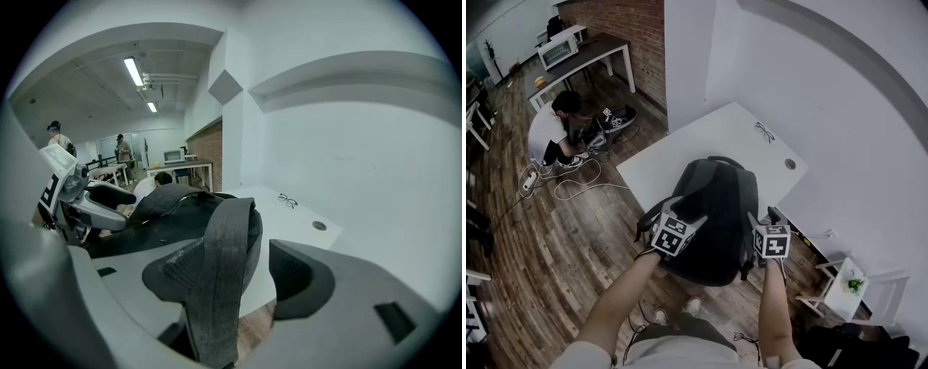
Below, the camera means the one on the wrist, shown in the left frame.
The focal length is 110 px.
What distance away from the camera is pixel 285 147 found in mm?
668

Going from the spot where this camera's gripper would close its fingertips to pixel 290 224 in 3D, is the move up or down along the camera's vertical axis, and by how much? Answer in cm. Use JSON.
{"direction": "down", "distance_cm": 11.1}

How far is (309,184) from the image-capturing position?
0.547 metres

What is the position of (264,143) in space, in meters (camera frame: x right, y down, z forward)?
(0.273, -0.360, 0.832)

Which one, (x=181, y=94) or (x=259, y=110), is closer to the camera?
(x=259, y=110)

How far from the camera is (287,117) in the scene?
1.946ft

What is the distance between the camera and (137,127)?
407.8 centimetres

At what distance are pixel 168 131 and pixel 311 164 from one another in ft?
20.617

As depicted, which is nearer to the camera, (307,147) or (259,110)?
(307,147)

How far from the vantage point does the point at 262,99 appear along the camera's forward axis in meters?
0.720

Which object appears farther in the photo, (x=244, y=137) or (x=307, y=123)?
(x=244, y=137)

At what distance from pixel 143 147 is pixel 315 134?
6750mm

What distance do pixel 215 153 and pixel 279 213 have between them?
1794 millimetres

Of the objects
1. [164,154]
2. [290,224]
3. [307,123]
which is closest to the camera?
[290,224]

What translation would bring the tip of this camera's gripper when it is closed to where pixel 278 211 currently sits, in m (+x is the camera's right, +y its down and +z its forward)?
(0.250, 0.073, 0.423)

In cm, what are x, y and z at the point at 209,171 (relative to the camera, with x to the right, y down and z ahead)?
(-46.6, -35.0, 234.6)

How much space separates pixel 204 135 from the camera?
253.2 cm

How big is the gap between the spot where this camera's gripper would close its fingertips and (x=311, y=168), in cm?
63.8

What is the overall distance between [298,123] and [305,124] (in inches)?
1.77

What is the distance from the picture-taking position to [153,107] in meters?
3.492

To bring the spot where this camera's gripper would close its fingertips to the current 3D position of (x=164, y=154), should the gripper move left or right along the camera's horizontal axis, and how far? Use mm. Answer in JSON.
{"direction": "left", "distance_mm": 1400}

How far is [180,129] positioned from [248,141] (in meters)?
5.688

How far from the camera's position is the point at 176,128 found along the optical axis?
493.6 centimetres

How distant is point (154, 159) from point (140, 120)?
7.197 ft

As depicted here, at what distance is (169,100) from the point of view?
3.646 meters

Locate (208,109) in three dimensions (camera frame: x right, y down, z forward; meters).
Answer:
(-0.386, -1.315, 1.607)

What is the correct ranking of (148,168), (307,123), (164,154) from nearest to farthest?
(307,123)
(148,168)
(164,154)
